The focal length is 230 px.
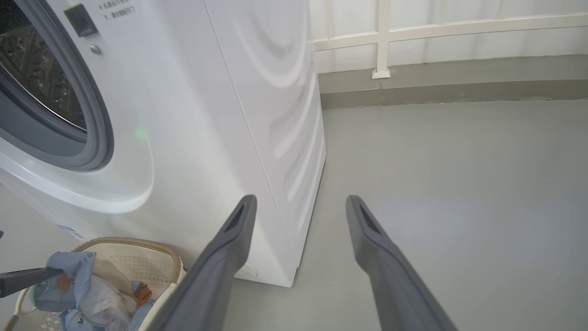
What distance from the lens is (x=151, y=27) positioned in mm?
144

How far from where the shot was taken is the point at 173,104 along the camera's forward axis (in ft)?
0.594

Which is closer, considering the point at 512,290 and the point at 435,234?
the point at 512,290

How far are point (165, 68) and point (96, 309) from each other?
40.2 centimetres

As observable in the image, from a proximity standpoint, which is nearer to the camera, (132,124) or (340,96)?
(132,124)

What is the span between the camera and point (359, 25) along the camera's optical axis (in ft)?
2.784

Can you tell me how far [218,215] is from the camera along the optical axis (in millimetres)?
279

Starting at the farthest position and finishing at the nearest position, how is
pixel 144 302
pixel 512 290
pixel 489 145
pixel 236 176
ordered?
1. pixel 489 145
2. pixel 144 302
3. pixel 512 290
4. pixel 236 176

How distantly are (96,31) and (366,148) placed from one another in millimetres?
654

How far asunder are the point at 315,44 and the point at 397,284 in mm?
951

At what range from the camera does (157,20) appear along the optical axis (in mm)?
141

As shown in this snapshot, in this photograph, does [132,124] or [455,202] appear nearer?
[132,124]

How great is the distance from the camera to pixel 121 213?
1.153 ft

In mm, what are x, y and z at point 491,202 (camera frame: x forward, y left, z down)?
(473, -418, 82)

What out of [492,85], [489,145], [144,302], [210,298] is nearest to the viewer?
[210,298]

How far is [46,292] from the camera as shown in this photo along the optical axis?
0.292 metres

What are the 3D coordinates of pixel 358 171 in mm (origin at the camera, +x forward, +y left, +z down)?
(629, -178, 19)

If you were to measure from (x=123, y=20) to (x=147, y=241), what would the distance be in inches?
14.76

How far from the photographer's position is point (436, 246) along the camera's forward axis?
42.7 centimetres

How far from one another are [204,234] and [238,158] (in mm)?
164

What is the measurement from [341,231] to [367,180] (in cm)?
17.2

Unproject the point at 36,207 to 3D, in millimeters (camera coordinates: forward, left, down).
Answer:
(453, 540, 91)

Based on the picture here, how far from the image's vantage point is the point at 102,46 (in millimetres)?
180
